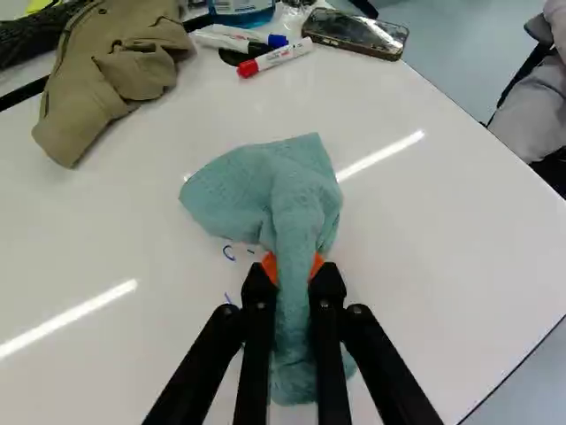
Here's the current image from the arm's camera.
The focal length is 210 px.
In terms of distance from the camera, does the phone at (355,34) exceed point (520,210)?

yes

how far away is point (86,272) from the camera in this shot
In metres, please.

0.21 m from the camera.

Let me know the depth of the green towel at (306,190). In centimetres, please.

Depth: 15 cm.

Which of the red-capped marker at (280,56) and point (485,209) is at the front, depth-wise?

Should be point (485,209).

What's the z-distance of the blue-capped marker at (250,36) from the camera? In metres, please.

The depth is 0.31 m.

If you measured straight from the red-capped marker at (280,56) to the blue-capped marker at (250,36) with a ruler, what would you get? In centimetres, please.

Estimated: 6 cm.

